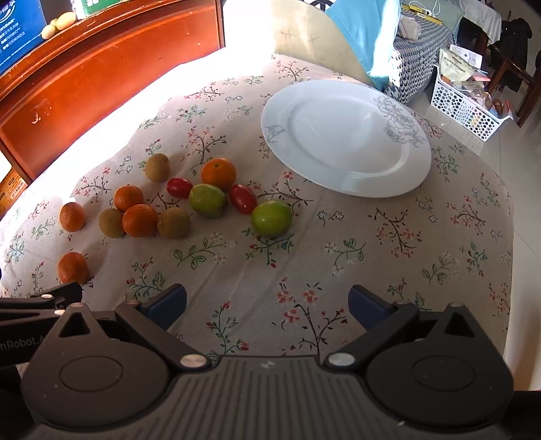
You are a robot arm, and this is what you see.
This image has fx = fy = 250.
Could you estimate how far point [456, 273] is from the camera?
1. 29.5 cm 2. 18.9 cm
2
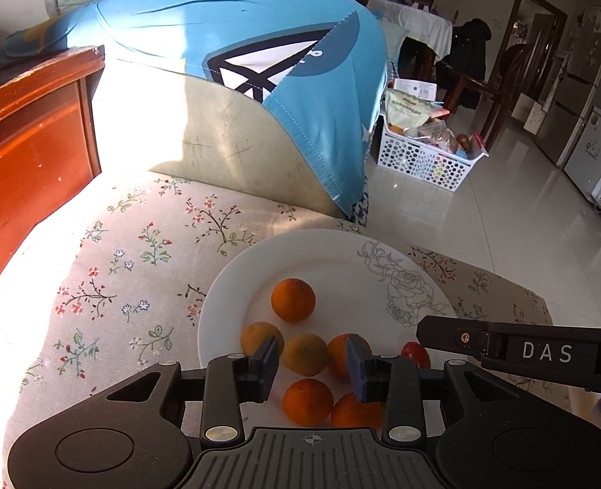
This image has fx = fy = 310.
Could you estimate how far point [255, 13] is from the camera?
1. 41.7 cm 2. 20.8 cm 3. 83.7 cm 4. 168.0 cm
2
